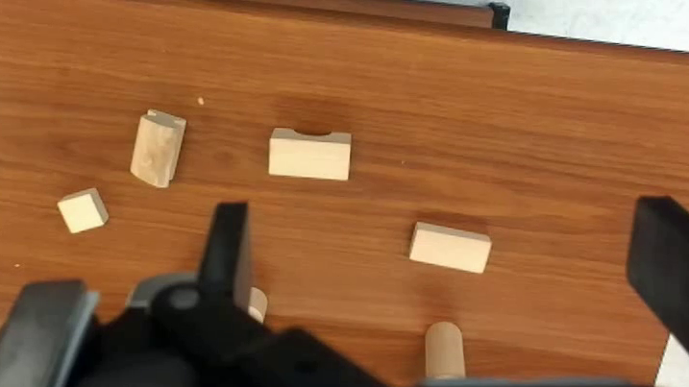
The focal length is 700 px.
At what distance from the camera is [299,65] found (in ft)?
1.761

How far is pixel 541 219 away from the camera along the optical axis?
0.577 metres

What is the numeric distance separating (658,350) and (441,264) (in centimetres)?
20.3

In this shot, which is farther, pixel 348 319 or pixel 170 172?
pixel 348 319

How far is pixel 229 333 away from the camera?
0.342ft

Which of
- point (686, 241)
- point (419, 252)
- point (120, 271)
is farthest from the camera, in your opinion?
point (120, 271)

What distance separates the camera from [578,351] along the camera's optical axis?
0.616m

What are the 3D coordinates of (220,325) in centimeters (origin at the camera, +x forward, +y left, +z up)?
(10.7, 1.9, -2.0)

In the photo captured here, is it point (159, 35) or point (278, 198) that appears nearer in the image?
point (159, 35)

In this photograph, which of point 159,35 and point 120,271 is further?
point 120,271

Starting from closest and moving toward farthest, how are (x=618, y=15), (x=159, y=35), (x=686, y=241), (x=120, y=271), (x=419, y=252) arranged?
(x=686, y=241) → (x=159, y=35) → (x=419, y=252) → (x=120, y=271) → (x=618, y=15)

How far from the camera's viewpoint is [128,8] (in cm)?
52.5

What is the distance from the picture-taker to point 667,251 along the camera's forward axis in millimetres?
149

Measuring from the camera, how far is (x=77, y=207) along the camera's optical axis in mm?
581

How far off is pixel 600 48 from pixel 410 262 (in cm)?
22.6

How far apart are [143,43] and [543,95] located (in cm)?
30.9

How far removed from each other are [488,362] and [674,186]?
0.695 ft

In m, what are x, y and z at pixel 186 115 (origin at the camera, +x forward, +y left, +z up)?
(0.558, 0.126, 0.063)

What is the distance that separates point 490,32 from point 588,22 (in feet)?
2.716

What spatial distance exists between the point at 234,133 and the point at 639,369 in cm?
39.6

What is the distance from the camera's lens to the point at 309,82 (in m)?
0.542

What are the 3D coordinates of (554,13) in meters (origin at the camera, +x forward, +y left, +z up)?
(1.262, -0.378, 0.324)

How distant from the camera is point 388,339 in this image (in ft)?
2.046
